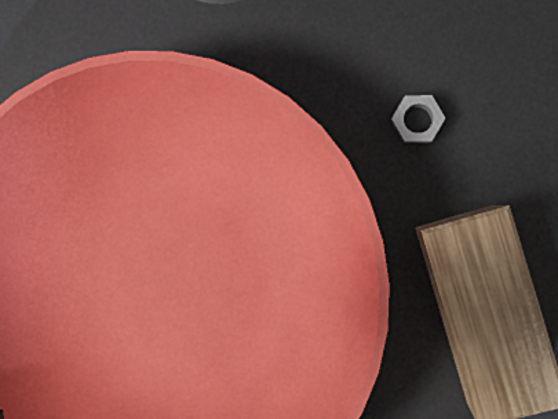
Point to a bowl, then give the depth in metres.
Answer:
(153,294), 0.246 metres

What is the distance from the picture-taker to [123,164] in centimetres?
24.3

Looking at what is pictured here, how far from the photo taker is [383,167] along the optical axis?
23.8cm

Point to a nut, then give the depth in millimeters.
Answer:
[426, 105], 227 millimeters

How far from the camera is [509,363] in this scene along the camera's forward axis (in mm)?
203

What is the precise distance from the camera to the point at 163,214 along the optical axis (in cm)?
24.5

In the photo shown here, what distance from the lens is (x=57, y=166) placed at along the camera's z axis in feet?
0.779

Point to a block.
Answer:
[492, 316]

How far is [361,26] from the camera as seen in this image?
9.38 inches

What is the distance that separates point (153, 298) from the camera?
0.806ft
